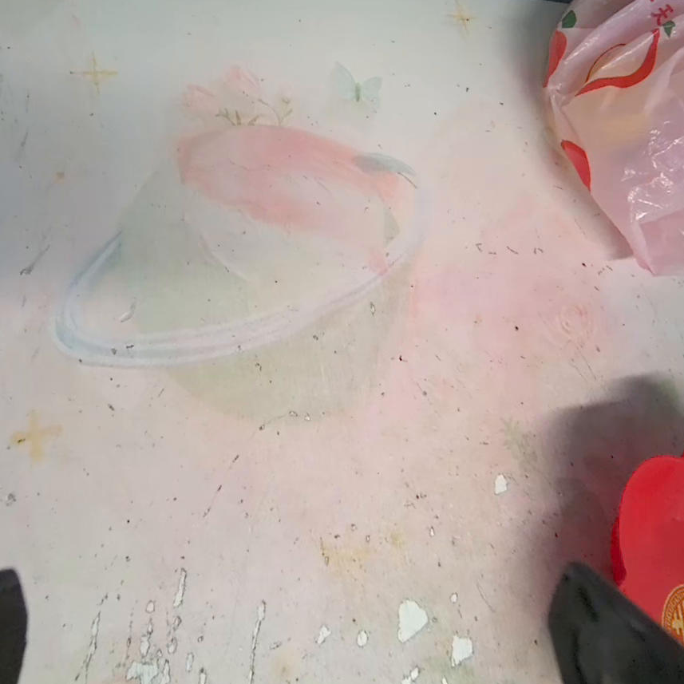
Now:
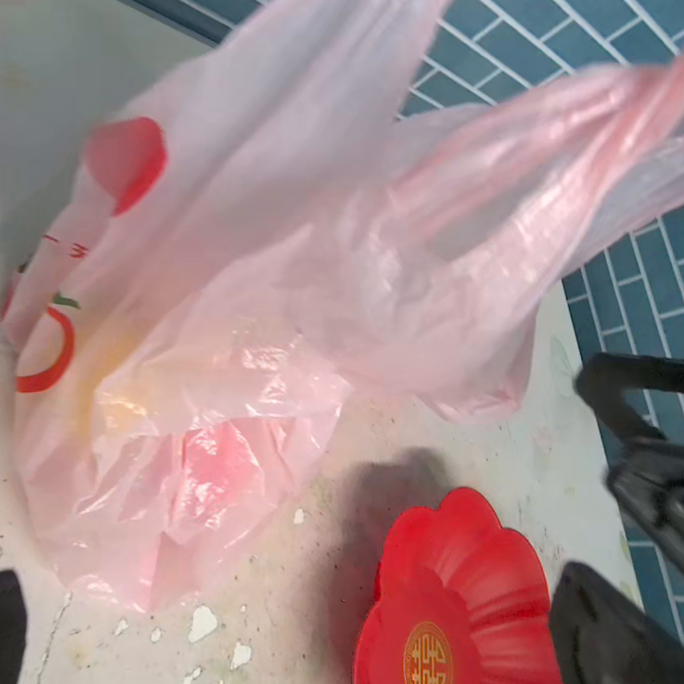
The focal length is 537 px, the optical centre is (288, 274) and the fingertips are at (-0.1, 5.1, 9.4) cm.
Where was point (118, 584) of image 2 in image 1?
[310, 590]
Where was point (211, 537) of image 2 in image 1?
[401, 523]
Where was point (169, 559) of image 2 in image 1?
[359, 554]
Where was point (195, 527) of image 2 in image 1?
[380, 514]
